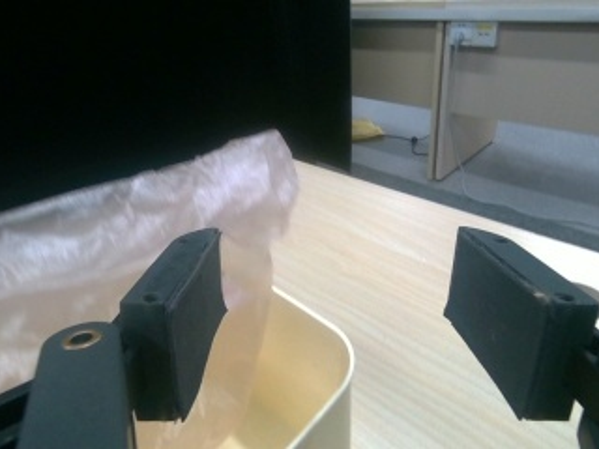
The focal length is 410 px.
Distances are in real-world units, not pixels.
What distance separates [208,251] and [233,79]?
115.4 centimetres

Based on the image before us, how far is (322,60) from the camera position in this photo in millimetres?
1387

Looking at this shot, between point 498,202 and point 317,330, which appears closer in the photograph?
point 317,330

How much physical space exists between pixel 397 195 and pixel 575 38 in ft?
3.838

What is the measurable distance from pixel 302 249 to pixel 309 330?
0.922 ft

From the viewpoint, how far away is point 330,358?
206mm

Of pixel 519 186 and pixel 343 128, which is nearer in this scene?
pixel 343 128

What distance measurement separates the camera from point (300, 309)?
0.213m

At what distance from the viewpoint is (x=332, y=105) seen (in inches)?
58.90

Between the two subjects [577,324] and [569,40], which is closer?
[577,324]

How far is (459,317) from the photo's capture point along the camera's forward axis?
0.320ft

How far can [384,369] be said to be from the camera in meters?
0.341

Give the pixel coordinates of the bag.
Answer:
(90, 232)

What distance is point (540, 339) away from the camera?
0.069 meters

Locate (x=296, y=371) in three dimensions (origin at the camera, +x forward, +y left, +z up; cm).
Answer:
(24.1, 0.2, -8.7)

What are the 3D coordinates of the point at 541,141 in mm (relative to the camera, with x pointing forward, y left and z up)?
(2131, -1277, 439)

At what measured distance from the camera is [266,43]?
120.8 cm

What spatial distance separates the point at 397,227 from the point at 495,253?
1.425 feet
